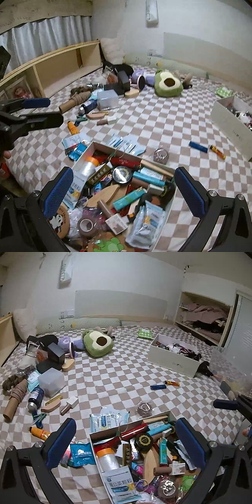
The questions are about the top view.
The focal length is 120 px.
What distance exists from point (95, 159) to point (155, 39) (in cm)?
129.1

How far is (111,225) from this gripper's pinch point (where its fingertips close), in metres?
0.159

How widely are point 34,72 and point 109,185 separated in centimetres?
73.5

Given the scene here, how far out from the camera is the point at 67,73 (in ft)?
3.342

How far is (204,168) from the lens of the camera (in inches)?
12.27

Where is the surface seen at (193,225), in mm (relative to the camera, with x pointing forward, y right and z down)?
(185, 171, 244)

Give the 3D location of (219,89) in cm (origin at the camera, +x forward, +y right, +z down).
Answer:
(66.8, 70.0, -28.5)

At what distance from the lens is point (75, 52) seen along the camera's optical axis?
1003 mm

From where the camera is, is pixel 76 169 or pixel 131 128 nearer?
pixel 76 169

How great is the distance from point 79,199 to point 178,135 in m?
0.401

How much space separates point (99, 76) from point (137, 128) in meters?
0.503

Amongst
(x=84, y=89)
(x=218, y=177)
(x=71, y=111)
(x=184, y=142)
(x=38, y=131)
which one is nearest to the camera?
(x=218, y=177)

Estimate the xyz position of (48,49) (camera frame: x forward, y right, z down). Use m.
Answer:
(0.757, -0.703, -0.726)

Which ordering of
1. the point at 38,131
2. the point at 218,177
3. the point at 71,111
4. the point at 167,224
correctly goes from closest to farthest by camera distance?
1. the point at 167,224
2. the point at 218,177
3. the point at 38,131
4. the point at 71,111

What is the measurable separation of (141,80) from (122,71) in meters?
0.126

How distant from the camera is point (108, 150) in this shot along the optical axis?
349mm

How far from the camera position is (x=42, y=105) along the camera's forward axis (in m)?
0.184

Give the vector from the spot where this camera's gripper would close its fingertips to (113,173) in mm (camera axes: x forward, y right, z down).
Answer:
(142, -28, 68)

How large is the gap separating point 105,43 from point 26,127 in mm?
1173

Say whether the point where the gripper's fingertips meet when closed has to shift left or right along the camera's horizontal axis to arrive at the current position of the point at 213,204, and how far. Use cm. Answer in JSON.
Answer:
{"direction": "right", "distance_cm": 5.9}

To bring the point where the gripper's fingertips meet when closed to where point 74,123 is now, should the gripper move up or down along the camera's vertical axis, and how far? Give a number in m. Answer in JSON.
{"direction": "up", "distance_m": 0.056}

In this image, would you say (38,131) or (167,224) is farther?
(38,131)

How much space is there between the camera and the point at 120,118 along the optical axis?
1.751ft

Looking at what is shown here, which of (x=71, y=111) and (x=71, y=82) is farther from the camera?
(x=71, y=82)

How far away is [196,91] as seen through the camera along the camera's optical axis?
0.727m

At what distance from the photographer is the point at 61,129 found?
46.4 cm

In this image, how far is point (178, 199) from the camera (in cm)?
25.3
